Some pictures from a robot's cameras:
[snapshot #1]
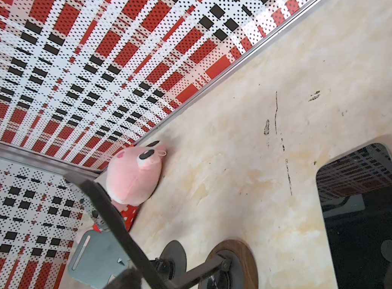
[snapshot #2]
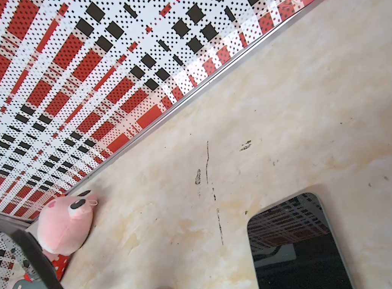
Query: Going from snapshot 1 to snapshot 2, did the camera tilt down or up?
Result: up
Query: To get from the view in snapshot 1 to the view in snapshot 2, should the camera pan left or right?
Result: right
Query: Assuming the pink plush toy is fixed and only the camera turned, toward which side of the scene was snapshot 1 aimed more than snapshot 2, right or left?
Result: left
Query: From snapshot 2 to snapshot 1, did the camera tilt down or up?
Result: down
